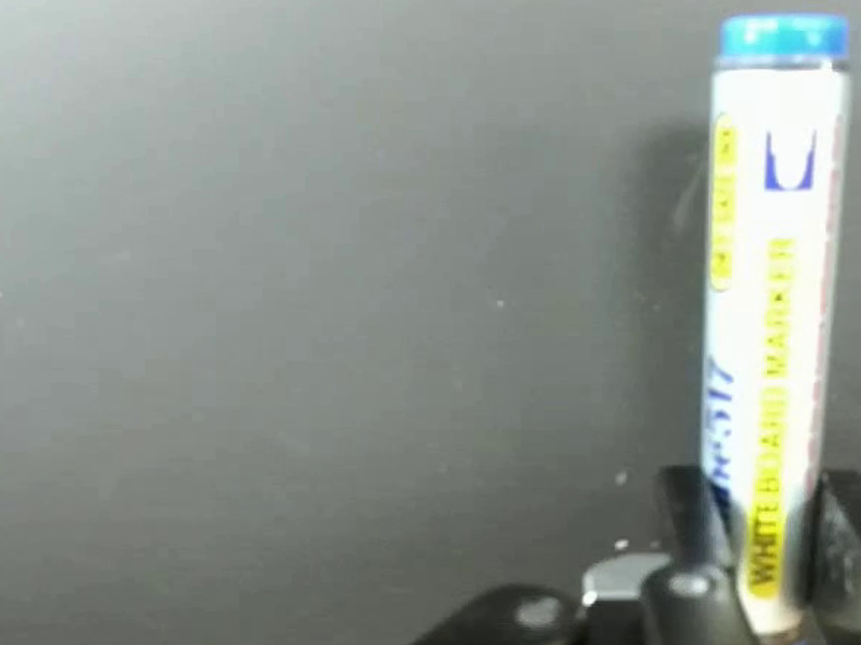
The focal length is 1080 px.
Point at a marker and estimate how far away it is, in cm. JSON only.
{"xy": [779, 78], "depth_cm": 14.3}
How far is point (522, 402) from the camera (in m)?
0.202
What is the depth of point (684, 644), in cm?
11.2
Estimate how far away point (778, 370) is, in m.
0.156
